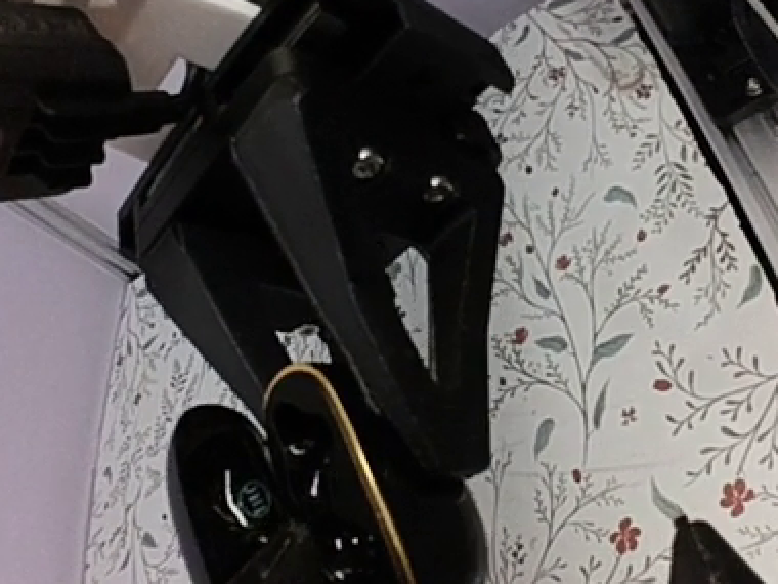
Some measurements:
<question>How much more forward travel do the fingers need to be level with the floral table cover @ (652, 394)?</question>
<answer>Around 23.2 centimetres to go.</answer>
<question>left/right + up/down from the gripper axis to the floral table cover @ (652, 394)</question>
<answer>It's 8.8 centimetres to the right and 17.3 centimetres down in the gripper's frame.</answer>
